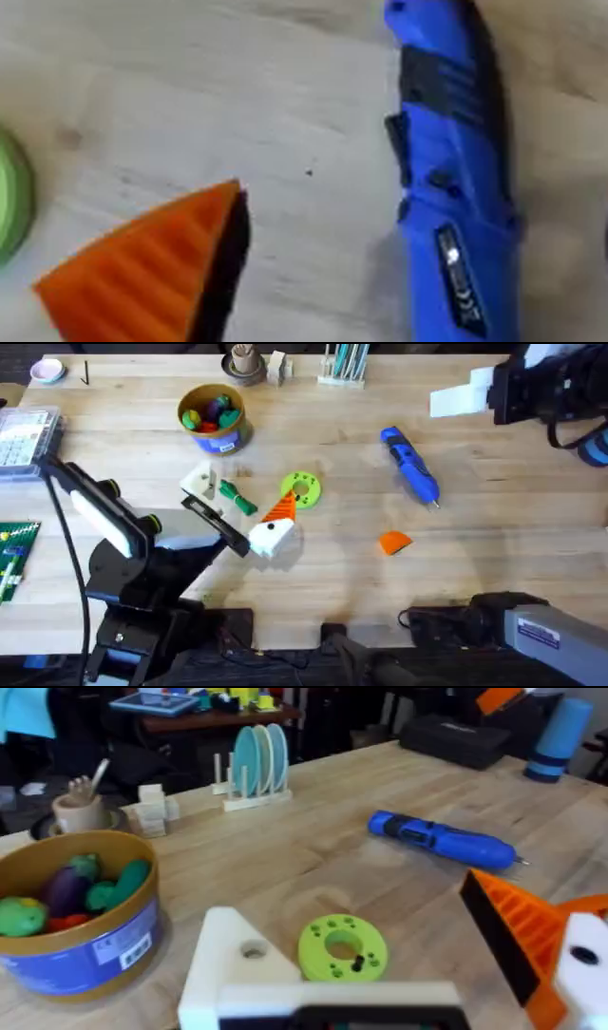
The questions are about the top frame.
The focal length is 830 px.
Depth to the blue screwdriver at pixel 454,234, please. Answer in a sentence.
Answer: It's 353mm away.
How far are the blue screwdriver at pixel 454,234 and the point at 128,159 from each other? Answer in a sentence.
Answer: They're about 175mm apart.
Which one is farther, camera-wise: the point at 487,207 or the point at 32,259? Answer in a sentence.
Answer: It would be the point at 32,259.
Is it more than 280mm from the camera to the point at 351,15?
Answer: Yep
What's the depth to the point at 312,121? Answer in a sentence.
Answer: The camera is 413mm from the point at 312,121.
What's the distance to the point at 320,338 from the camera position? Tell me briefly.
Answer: Maybe 404mm.
